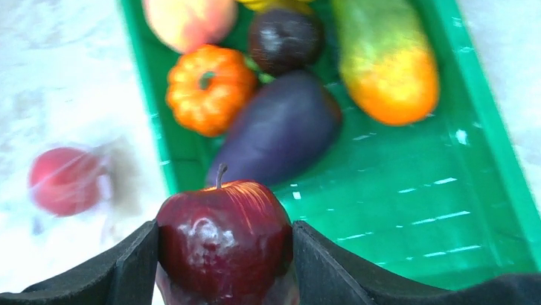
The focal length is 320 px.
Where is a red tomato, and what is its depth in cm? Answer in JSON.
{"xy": [66, 170], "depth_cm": 33.9}
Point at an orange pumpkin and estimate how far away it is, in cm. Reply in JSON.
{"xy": [210, 77], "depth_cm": 27.6}
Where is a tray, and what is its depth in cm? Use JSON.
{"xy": [414, 195], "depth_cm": 26.1}
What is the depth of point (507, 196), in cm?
19.2
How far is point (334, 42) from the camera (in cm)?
28.4
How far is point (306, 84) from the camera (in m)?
0.234
